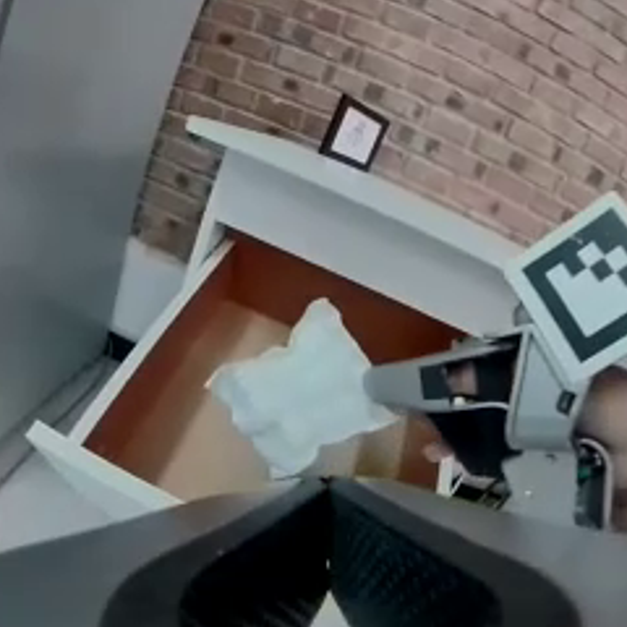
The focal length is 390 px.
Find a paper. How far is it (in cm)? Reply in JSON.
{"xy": [299, 385], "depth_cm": 27.1}
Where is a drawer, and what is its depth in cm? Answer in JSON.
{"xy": [186, 372], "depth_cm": 42.0}
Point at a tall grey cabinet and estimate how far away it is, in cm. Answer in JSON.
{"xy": [24, 19], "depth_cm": 34.8}
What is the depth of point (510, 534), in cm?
7.3
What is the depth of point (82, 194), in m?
0.655
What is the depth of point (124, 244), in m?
0.910
